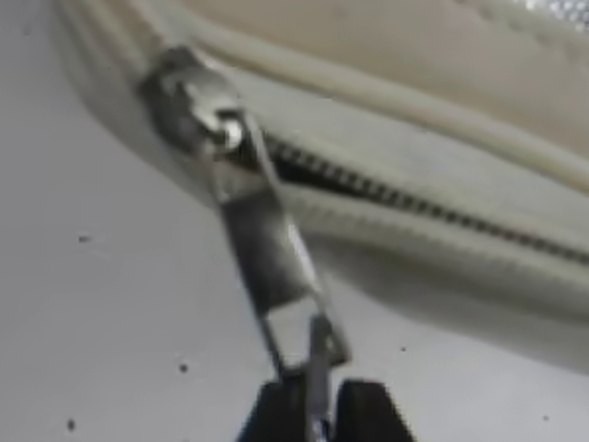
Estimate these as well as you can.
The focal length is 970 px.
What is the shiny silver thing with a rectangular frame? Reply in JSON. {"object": "zipper pull"}
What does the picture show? A close-up, blurry view of a robot gripper at the metal pull tab of a zipper on a cream-colored item, over a pale speckled surface.
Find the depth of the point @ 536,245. 0.097 m
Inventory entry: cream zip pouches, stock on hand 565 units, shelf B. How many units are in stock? There are 565 units in stock.
